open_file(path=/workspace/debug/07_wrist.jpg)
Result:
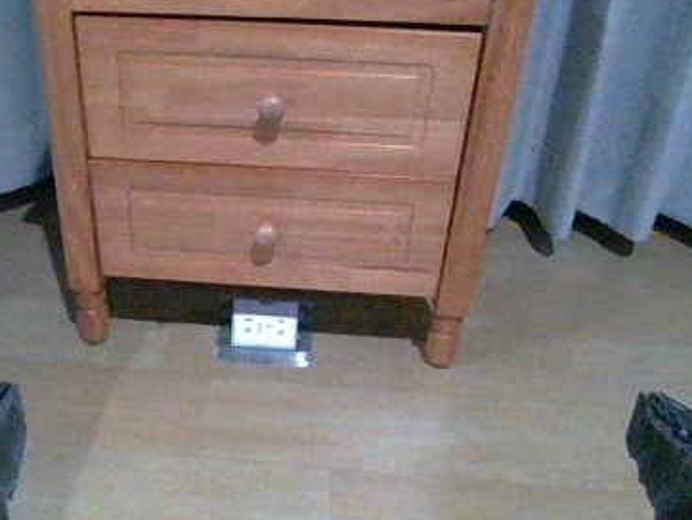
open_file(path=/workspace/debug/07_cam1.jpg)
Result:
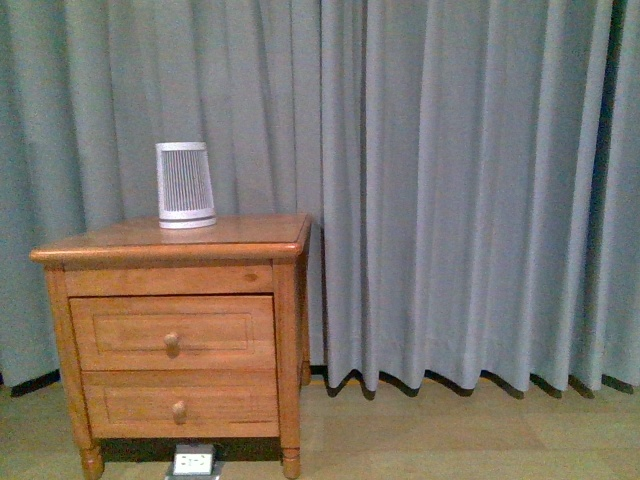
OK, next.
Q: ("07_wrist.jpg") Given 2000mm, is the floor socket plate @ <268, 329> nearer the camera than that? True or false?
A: True
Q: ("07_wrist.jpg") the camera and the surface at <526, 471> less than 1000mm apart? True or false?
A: True
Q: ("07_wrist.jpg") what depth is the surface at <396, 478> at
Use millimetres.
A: Roughly 777mm from the viewpoint.
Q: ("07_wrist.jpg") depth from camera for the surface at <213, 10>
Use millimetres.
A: Its depth is about 665mm.
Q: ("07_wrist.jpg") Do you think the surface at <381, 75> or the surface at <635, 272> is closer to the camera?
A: Looks like the surface at <381, 75>.
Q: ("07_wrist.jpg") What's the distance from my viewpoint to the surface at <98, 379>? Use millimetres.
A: Around 866mm.
